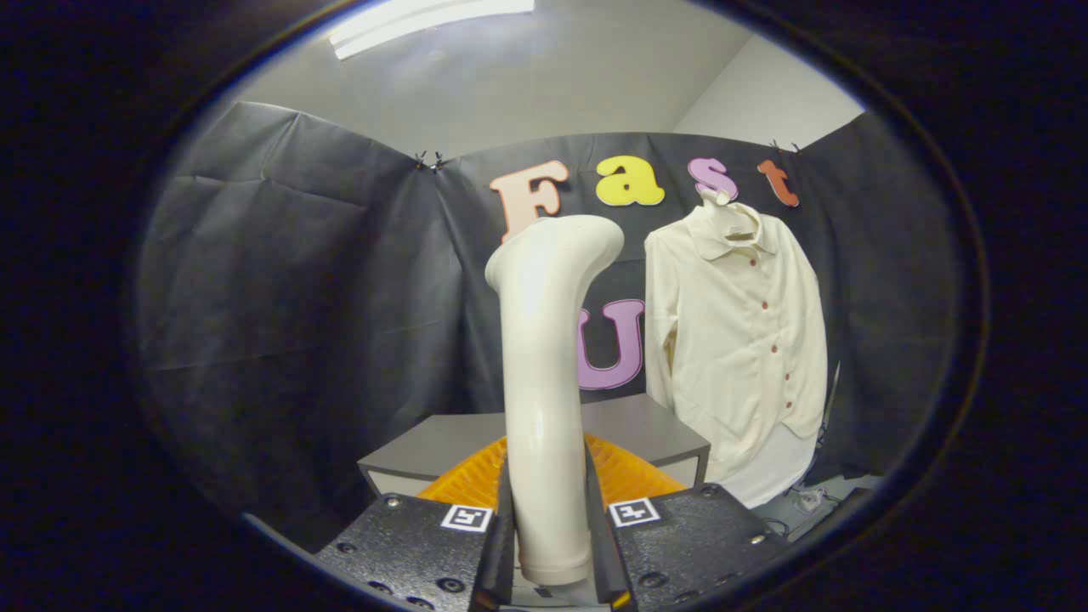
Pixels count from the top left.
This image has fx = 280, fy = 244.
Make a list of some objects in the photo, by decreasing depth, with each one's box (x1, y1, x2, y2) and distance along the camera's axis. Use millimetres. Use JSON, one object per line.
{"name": "yellow letter A", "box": [596, 156, 665, 207], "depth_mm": 831}
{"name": "purple letter S", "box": [688, 158, 739, 199], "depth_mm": 814}
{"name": "purple letter U", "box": [576, 299, 645, 390], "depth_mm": 791}
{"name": "white button-up shirt", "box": [644, 203, 827, 481], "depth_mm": 431}

